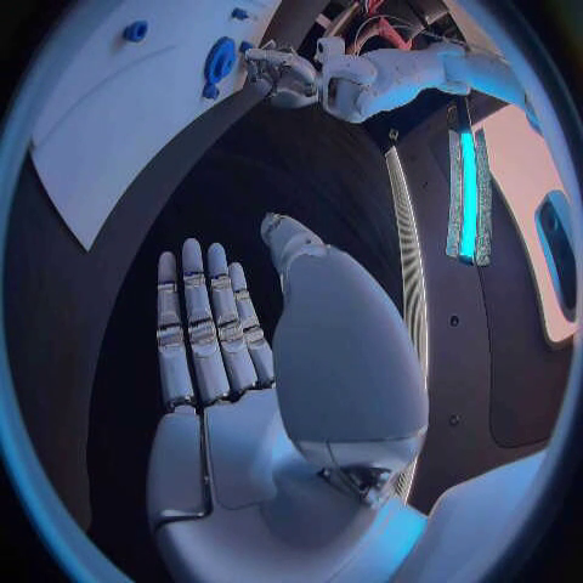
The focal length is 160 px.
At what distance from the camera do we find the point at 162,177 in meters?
0.196

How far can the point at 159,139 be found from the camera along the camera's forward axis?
5.41 inches
